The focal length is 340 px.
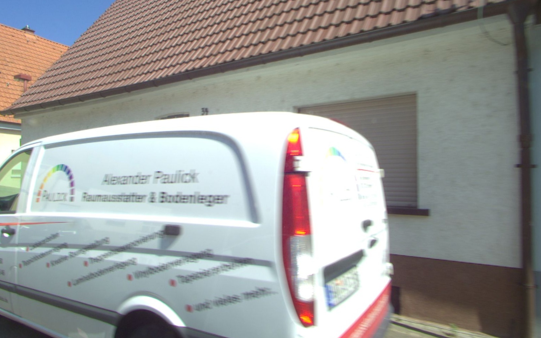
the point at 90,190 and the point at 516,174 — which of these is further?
the point at 516,174

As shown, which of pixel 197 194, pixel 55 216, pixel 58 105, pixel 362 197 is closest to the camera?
pixel 197 194

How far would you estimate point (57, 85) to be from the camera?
835 centimetres

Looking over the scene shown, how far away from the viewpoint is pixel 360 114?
454 centimetres

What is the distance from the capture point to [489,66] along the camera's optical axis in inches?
149

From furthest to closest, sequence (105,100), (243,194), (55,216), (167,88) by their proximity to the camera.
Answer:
(105,100), (167,88), (55,216), (243,194)

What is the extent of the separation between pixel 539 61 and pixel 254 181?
3513 mm

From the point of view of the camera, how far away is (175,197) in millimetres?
1934

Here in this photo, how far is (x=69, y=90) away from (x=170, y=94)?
10.8 ft

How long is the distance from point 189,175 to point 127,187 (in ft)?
1.84

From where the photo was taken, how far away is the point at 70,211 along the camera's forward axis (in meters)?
2.43

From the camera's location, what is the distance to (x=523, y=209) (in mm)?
3596

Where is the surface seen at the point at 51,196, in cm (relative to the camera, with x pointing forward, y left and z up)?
(259, 172, -21)

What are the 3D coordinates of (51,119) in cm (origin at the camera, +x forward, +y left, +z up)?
(808, 537, 117)

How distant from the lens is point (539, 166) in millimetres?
3578

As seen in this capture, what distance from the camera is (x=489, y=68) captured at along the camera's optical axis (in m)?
3.79

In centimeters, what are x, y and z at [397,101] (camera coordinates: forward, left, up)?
(434, -154, 79)

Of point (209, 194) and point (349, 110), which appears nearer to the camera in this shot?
point (209, 194)

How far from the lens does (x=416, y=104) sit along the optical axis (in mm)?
4254

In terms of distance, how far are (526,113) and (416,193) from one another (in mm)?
1288

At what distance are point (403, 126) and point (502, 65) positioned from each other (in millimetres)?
1099

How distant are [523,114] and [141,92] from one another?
218 inches

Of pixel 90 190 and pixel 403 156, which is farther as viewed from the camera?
pixel 403 156
